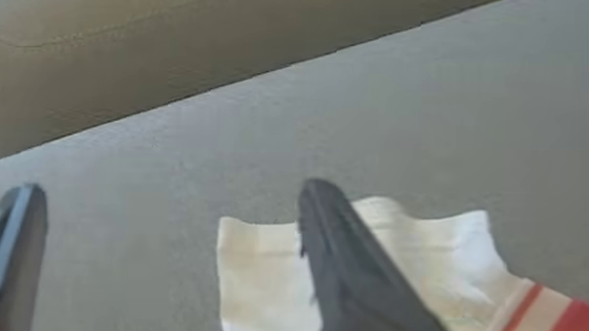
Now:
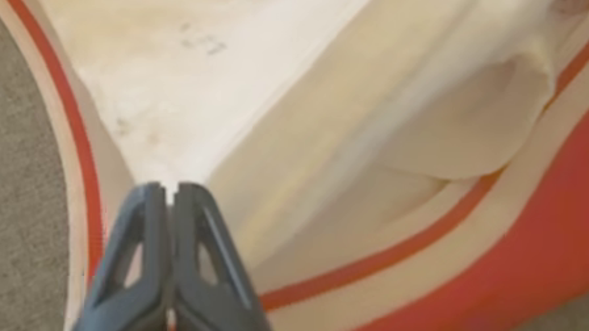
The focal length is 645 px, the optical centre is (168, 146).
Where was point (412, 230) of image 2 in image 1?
out of view
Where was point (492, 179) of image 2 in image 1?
out of view
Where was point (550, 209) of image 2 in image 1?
out of view
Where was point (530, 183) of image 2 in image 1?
out of view
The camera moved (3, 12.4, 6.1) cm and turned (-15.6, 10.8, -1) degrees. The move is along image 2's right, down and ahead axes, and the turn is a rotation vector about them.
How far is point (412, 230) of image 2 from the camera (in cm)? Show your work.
Same point in image 1: out of view, so can't triangulate
Depth by eye ≈ 14.3 cm
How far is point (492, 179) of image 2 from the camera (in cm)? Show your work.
Same point in image 1: out of view, so can't triangulate
Depth by eye ≈ 15.1 cm
